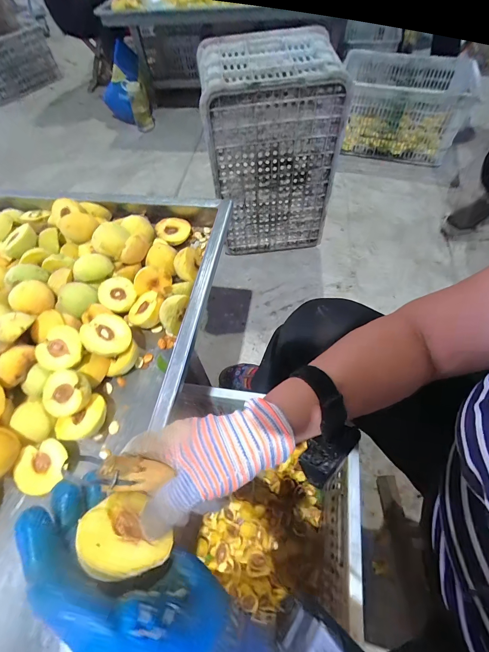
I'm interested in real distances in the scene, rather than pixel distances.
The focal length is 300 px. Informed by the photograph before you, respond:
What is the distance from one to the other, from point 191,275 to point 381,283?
2.526ft

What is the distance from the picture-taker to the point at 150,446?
0.236 meters

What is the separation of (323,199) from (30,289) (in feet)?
2.698

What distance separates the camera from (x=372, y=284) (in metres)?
1.003

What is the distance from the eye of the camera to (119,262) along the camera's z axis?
50.5 cm

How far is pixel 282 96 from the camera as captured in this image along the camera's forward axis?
0.687 meters

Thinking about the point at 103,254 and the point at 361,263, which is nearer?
the point at 103,254

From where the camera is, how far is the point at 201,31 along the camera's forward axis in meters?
1.623

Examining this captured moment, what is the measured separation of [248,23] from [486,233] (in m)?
1.360

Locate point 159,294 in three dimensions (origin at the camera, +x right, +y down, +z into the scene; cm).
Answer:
(-12.7, -4.8, 44.3)

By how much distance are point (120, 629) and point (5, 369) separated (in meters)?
0.331

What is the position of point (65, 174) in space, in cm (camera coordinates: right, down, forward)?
(-103.1, -87.6, 170.9)

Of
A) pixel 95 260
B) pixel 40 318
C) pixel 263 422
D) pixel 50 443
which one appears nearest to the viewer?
pixel 263 422

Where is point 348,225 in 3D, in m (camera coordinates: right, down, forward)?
(0.394, -0.378, 1.117)

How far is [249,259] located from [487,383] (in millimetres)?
893

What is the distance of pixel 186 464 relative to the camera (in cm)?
22.4

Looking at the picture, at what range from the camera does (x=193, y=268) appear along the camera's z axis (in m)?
0.461

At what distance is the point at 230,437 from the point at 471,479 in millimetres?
205

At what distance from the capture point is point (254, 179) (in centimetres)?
85.4

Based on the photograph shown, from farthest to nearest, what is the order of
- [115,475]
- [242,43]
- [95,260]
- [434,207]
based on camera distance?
[434,207]
[242,43]
[95,260]
[115,475]

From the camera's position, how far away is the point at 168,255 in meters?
0.487

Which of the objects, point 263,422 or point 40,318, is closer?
point 263,422
